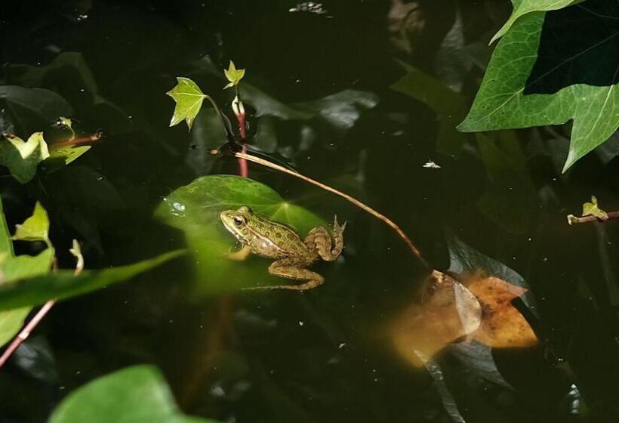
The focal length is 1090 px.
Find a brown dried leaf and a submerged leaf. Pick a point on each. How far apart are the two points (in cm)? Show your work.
Brown dried leaf: pixel (435, 319), depth ≈ 49.0 cm
Submerged leaf: pixel (213, 234), depth ≈ 52.0 cm
Offset across the image ≈ 11.0 cm
Depth offset = 52.0 − 49.0 = 3.0 cm
Distance = √(offset across the image² + depth offset²) = √(11.0² + 3.0²) = 11.4 cm
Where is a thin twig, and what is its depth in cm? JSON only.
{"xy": [338, 193], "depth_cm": 53.2}
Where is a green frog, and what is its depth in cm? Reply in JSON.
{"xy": [283, 246], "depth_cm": 51.9}
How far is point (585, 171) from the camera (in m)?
0.55
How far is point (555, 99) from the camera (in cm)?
50.6
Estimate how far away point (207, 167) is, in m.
0.54
